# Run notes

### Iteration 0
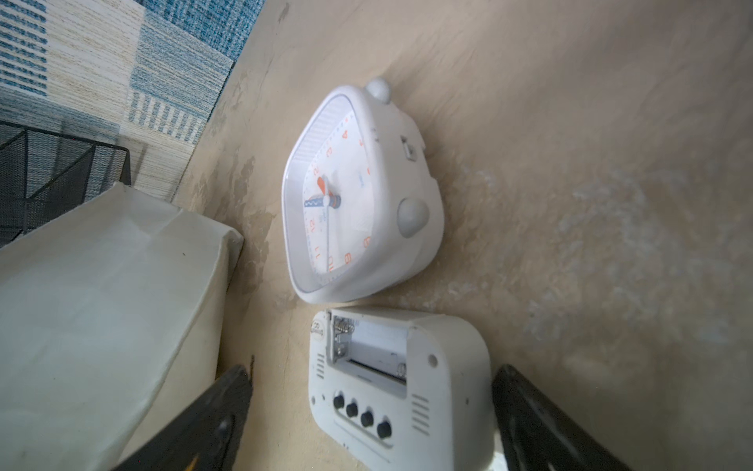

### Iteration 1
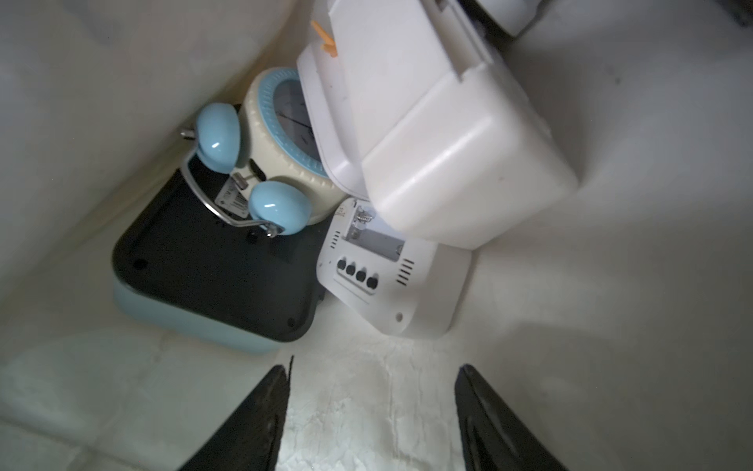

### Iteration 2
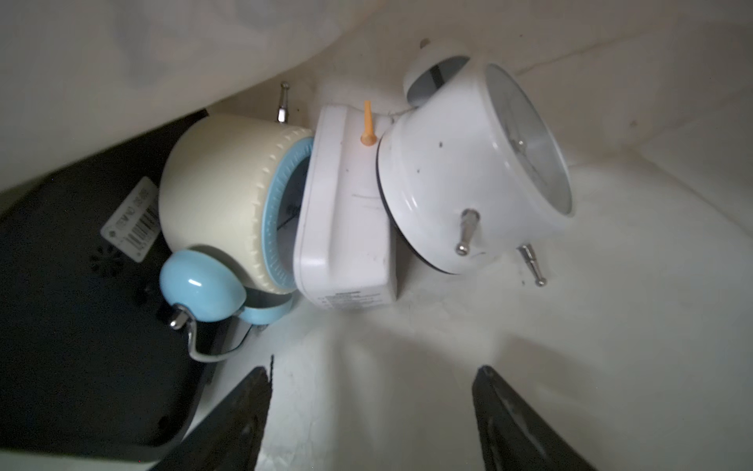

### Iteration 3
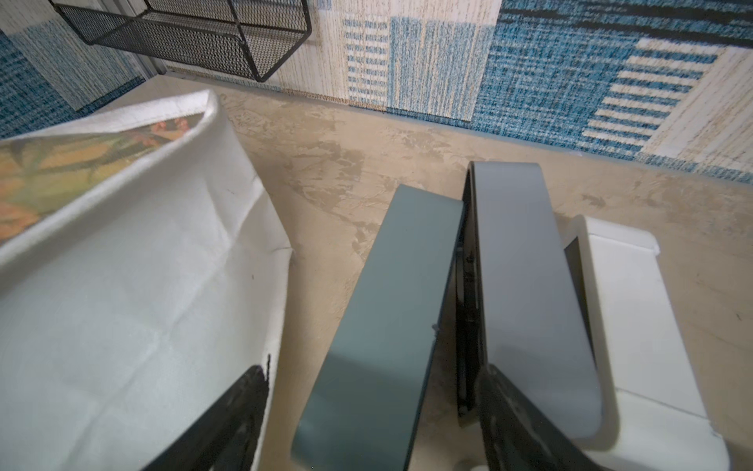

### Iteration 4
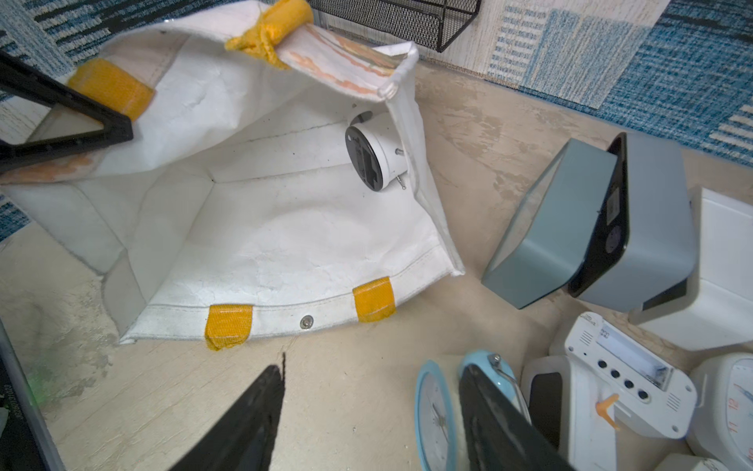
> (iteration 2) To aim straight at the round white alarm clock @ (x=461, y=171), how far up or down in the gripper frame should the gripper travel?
Up: 6.4 cm.
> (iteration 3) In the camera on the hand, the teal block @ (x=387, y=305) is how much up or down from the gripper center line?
Up: 0.6 cm.
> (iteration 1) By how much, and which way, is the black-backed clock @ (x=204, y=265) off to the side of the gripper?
Left: 8.9 cm.
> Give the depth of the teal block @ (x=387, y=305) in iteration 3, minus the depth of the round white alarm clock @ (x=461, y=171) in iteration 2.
2.6 cm.
